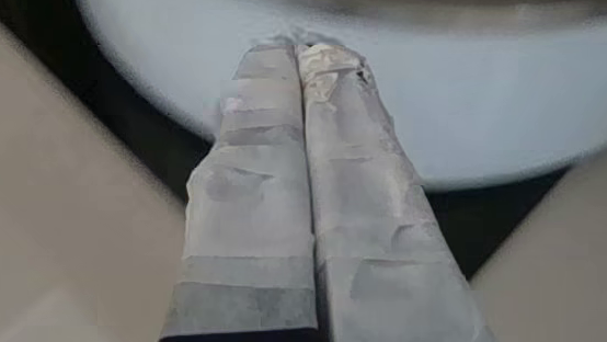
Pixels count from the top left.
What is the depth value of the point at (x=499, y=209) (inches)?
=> 11.5
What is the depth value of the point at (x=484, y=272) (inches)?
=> 11.0
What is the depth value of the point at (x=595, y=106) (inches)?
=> 10.1
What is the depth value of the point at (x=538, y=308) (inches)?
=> 10.7
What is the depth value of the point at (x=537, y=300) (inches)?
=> 10.8
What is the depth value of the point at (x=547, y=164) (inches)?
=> 11.2
